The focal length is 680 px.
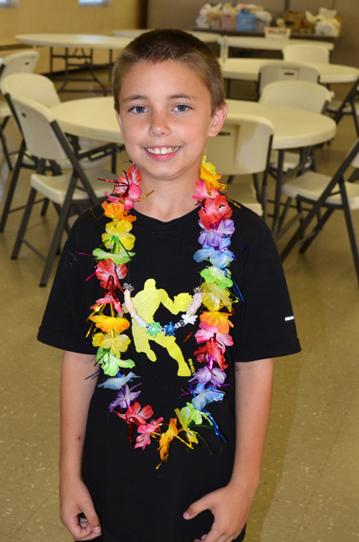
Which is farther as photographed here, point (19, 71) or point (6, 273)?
point (19, 71)

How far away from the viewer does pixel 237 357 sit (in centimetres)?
111

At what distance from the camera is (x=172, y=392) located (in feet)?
3.59

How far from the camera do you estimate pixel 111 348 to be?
3.59 feet

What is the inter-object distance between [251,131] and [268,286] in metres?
2.13

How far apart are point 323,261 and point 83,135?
1.52 meters

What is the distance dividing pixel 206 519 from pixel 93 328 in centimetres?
36

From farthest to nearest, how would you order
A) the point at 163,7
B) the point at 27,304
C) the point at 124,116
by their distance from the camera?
1. the point at 163,7
2. the point at 27,304
3. the point at 124,116

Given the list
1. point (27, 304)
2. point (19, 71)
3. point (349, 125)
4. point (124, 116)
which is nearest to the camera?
point (124, 116)

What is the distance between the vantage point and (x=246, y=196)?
3302 millimetres

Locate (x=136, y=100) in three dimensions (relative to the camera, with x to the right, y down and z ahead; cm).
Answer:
(-7, -26, 104)

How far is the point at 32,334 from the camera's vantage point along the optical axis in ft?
9.41

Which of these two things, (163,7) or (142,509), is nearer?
(142,509)

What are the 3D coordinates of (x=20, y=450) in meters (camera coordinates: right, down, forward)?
(-0.50, 0.56, 2.16)

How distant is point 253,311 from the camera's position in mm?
1084

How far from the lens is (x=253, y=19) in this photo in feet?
34.4

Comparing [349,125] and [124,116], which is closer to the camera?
[124,116]

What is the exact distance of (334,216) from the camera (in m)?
4.65

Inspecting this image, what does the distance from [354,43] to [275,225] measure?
28.5ft

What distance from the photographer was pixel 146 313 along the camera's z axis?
1.09m

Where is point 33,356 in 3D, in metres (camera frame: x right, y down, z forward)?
(-0.57, 0.34, 2.70)

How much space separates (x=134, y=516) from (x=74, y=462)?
13cm

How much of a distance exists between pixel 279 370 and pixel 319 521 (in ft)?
2.70
